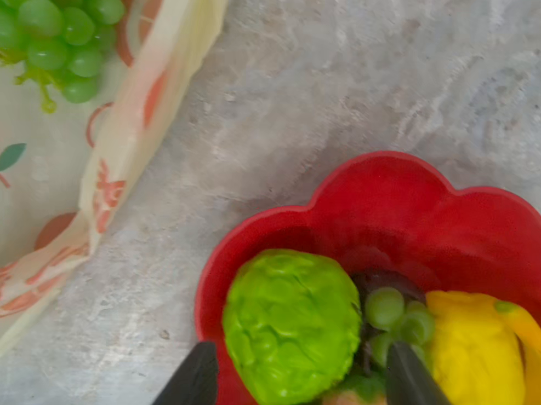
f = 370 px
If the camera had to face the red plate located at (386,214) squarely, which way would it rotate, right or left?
Right.

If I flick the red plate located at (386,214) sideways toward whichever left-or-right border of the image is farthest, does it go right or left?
Left.

